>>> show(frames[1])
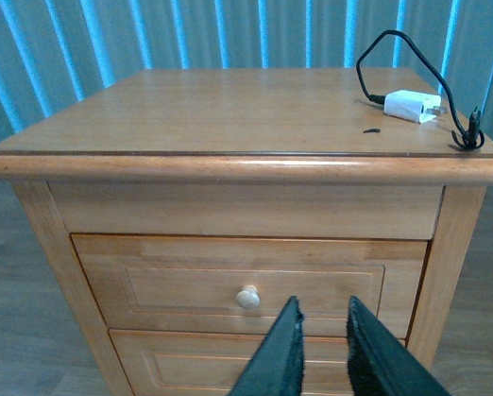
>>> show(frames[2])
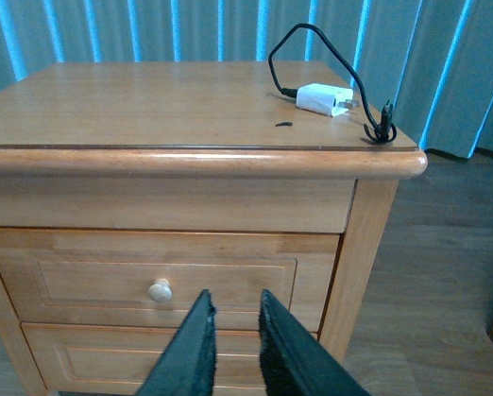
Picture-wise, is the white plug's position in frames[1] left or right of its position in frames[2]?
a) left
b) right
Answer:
b)
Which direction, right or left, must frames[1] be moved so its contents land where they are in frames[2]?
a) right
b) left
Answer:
b)
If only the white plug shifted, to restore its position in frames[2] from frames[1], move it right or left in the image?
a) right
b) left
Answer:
b)
